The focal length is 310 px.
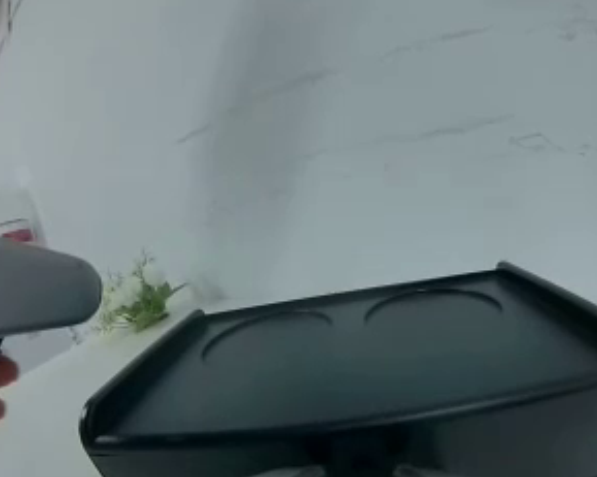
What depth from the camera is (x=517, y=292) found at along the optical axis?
14.2 centimetres

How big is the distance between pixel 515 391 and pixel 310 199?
1.190ft

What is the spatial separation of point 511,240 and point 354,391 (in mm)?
279

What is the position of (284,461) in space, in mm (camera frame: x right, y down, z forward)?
(-8, 80, 95)

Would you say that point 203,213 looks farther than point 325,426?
Yes

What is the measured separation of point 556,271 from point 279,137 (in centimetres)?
37.3

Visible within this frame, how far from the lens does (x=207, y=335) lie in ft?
0.59

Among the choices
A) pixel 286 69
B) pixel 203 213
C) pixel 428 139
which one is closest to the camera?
pixel 428 139

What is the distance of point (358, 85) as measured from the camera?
14.06 inches

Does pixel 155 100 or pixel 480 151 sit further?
pixel 155 100

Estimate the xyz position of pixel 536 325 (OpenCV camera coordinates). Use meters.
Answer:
(0.108, 0.035, 0.113)

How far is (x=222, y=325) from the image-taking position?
194 mm

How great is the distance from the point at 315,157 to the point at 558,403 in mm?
375

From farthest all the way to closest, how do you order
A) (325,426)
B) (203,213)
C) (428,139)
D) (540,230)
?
(203,213), (428,139), (540,230), (325,426)

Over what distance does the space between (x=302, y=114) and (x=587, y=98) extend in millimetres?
317

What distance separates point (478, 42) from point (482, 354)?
0.32 m

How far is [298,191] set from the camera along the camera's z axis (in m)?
0.43

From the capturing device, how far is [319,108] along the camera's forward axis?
0.39m

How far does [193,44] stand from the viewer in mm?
487

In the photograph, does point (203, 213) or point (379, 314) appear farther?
point (203, 213)

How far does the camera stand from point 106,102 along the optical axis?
65.6 centimetres

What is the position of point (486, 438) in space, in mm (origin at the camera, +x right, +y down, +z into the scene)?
(66, 69, 82)

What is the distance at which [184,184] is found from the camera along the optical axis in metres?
0.56
